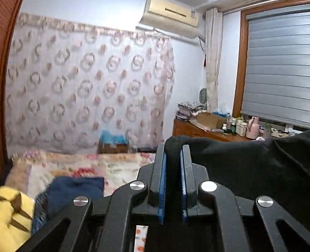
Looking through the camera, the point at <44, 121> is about 1.84 meters away.
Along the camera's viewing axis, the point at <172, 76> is 2.40 meters out.
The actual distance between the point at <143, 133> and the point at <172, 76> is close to 0.85 meters.
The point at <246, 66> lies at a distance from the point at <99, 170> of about 1.99 meters.
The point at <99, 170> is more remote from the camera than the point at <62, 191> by 0.86 meters.
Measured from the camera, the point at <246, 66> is 2.00 meters away.
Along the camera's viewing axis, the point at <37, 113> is 1.78 meters out.
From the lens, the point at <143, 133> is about 2.38 meters away.
